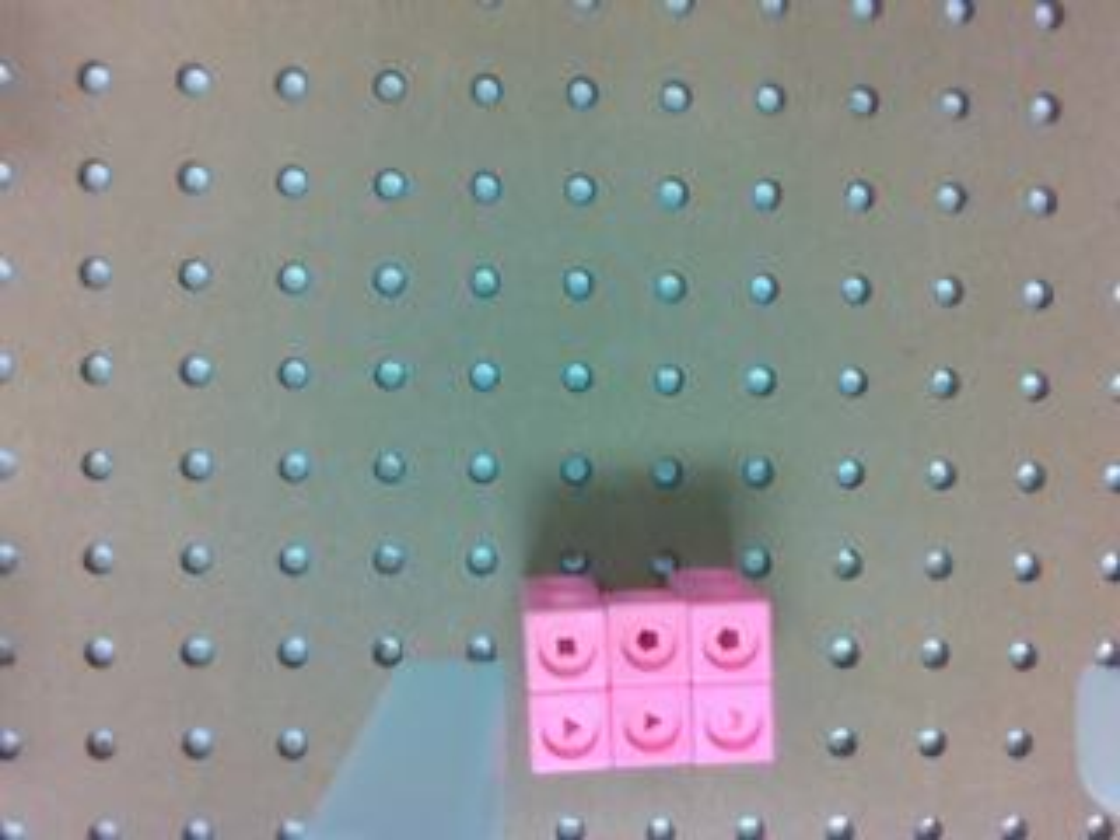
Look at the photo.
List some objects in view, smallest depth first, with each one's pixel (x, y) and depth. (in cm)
1. pink plastic block: [565, 614], 25.4 cm
2. pink plastic block: [729, 621], 25.7 cm
3. pink plastic block: [568, 729], 25.7 cm
4. pink plastic block: [652, 726], 25.8 cm
5. pink plastic block: [649, 631], 26.0 cm
6. pink plastic block: [733, 722], 26.1 cm

